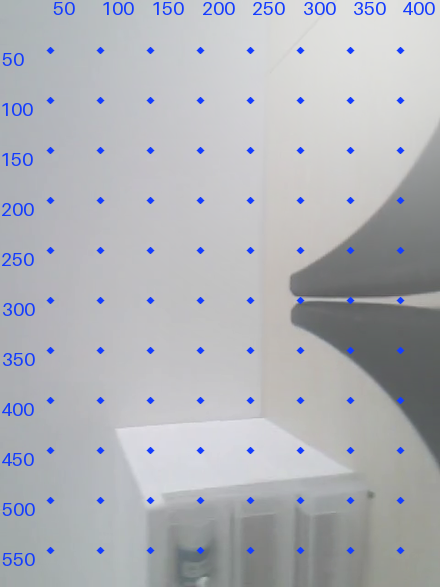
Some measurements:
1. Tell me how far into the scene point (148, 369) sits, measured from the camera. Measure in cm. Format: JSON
{"result_cm": 64.3}
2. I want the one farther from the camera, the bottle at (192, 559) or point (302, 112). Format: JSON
{"result": "point (302, 112)"}
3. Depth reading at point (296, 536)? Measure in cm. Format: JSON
{"result_cm": 44.9}
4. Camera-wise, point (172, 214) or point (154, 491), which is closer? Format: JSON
{"result": "point (154, 491)"}
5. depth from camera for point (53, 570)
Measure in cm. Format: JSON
{"result_cm": 60.3}
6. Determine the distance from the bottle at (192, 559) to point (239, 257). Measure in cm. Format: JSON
{"result_cm": 40.4}
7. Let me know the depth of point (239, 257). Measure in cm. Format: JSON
{"result_cm": 68.3}
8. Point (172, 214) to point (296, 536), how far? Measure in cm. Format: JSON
{"result_cm": 43.0}
